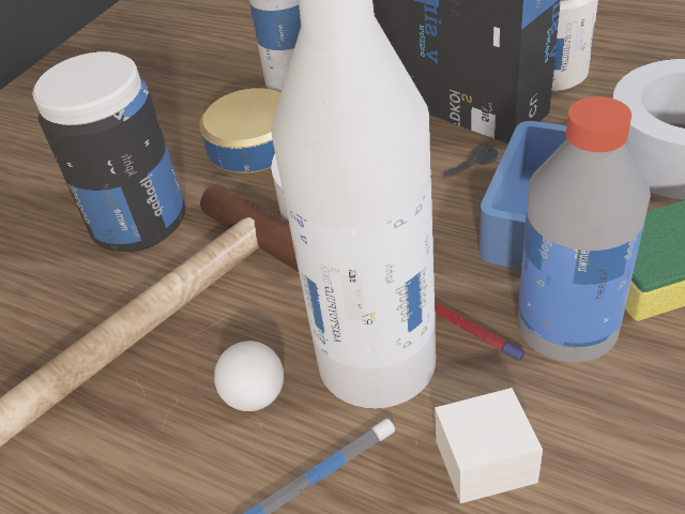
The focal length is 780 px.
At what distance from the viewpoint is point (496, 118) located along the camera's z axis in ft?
2.096

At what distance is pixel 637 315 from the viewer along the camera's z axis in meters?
0.499

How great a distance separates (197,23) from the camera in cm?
86.3

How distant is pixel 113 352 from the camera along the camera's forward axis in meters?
0.511

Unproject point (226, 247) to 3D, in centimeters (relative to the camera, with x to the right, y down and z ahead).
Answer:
(-8.4, -0.7, 55.8)

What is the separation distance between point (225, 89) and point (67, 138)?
0.262 metres

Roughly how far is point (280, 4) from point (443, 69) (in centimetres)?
14.4

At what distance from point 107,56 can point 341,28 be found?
286 millimetres

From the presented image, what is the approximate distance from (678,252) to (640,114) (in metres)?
0.130

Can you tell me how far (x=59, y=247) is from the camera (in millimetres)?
613

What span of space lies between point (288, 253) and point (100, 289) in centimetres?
14.8

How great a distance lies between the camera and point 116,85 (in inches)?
20.42

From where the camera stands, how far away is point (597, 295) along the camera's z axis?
1.454 feet

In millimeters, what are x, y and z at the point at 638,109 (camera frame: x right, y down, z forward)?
(218, -109, 583)

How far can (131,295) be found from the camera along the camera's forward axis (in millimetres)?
567

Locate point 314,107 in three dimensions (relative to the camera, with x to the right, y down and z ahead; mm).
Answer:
(-13, -65, 340)

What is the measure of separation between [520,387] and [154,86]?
491 millimetres

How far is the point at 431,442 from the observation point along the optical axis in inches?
17.93
